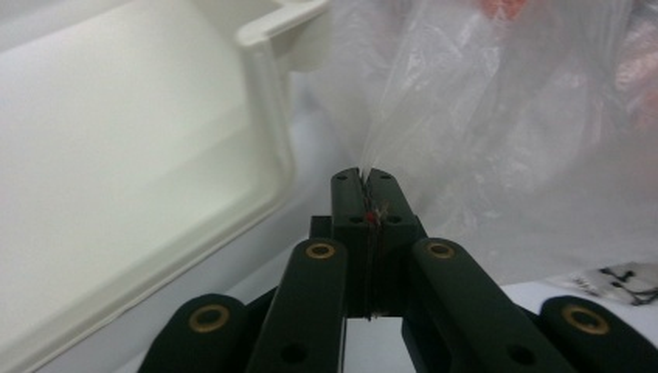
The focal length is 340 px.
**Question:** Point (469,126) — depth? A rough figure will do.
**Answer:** 17 cm

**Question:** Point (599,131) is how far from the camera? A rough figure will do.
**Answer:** 17 cm

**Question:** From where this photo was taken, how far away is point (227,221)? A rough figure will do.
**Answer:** 15 cm

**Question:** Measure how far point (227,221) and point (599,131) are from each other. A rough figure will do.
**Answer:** 19 cm

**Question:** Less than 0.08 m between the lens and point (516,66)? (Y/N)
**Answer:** N

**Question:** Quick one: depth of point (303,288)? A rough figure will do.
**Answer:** 6 cm

